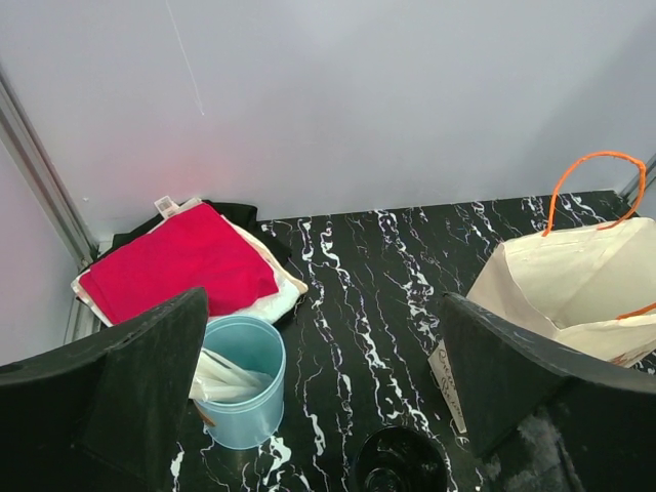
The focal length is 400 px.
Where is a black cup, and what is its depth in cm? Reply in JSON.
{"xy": [397, 460], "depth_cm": 43.9}
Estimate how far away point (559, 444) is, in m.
0.07
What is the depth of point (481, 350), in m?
0.11
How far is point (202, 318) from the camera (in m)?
0.14
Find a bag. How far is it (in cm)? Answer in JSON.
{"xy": [577, 286], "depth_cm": 56.1}
